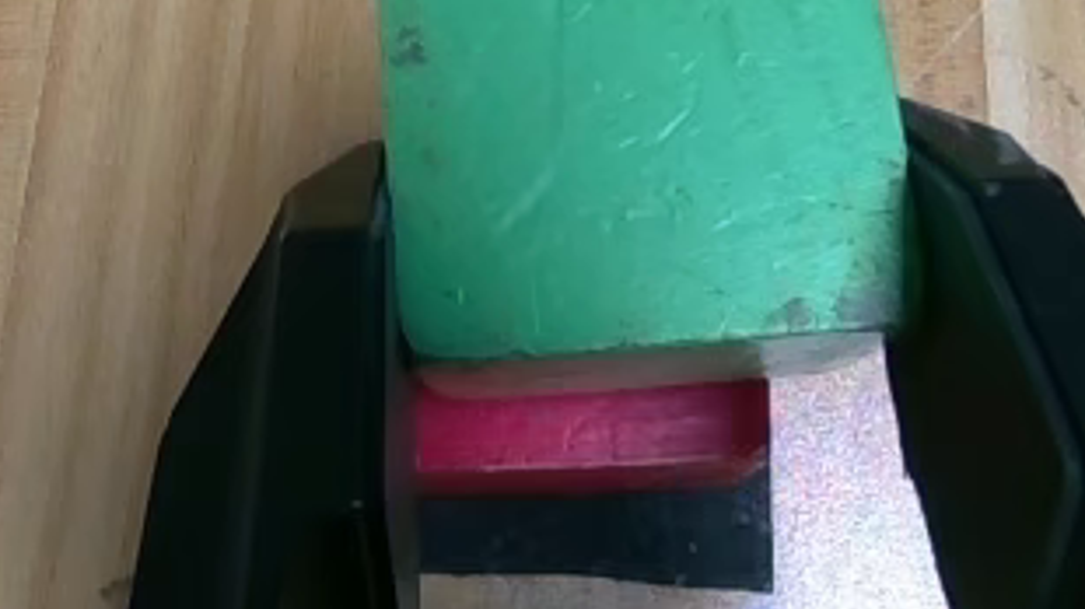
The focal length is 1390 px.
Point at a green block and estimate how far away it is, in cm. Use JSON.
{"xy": [642, 117], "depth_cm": 11.2}
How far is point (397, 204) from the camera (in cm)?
11.2
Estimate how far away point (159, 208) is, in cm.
20.0
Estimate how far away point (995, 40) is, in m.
0.204
